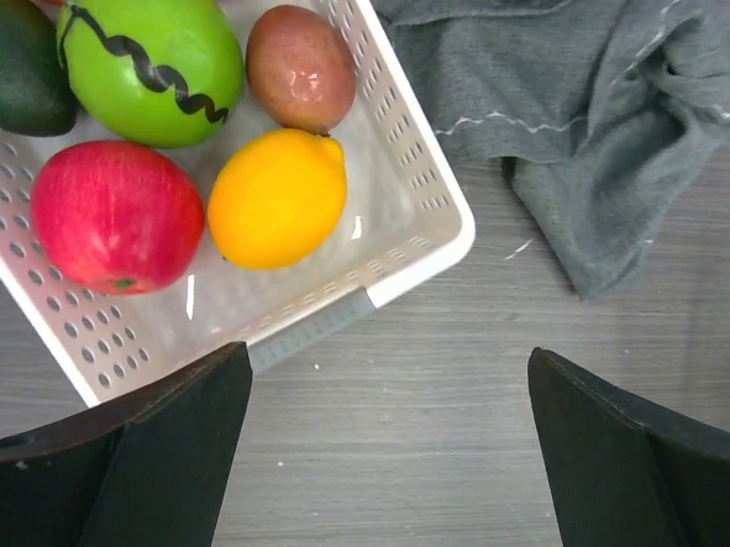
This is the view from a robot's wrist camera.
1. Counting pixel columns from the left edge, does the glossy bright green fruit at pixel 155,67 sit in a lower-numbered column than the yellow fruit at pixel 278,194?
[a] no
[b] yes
[b]
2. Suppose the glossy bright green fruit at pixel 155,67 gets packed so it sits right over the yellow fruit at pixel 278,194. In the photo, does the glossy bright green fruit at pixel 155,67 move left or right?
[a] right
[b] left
[a]
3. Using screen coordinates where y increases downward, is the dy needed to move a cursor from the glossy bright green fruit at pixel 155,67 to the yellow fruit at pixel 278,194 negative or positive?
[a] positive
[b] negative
[a]
